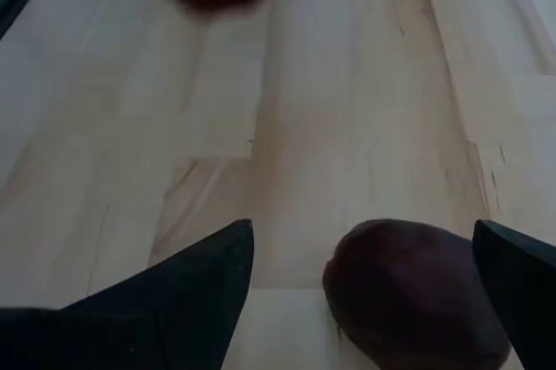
For a straight-on approach to the darker maroon fruit near 405,294, shift the end effector 2 centimeters right and 3 centimeters down.
The distance between the lens and the darker maroon fruit near 405,294 is 14 centimeters.
